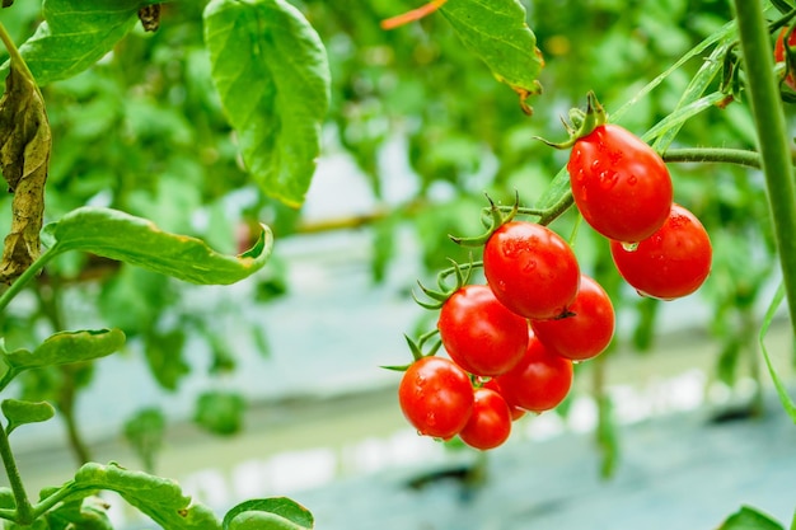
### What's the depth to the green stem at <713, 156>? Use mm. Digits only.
431

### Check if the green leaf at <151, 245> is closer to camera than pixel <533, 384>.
Yes

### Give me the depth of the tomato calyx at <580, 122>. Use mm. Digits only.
451

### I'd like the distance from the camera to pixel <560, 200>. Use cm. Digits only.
46.5

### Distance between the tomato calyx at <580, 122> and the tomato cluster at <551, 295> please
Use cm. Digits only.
5.6

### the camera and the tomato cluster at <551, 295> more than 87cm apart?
No

